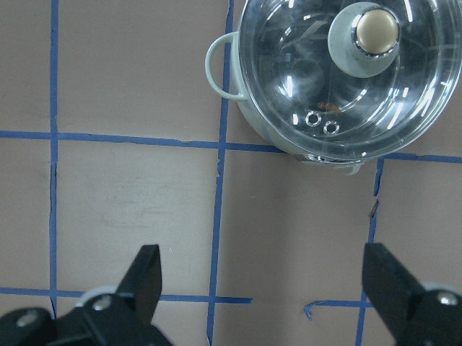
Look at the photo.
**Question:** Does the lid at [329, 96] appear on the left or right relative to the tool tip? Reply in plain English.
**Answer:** The lid at [329, 96] lies to the gripper's right.

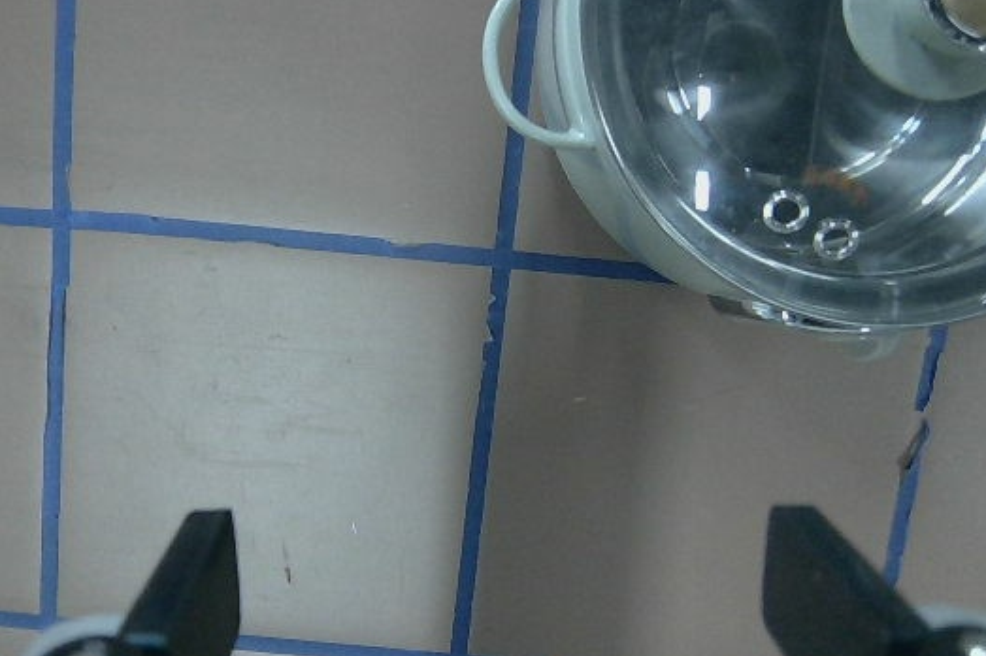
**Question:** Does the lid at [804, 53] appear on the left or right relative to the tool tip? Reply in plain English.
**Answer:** The lid at [804, 53] lies to the gripper's right.

